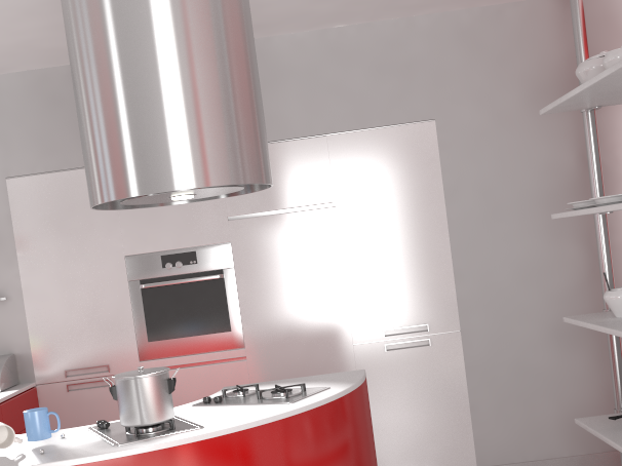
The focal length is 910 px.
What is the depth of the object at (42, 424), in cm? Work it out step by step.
Edge pixels: (24, 423), (60, 423)
True size ≈ 12.0 cm
Size in the image = 60 - 24 = 36 px
Distance = focal length * true size / size in the image = 910 * 12.0 / 36 = 303.3 cm
